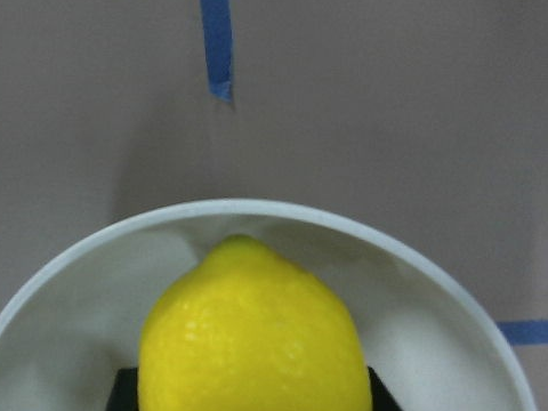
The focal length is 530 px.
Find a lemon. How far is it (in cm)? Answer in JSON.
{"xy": [255, 388], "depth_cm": 12.9}
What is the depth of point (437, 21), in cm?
17.6
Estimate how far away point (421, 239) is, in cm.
19.1
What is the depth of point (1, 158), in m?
0.200
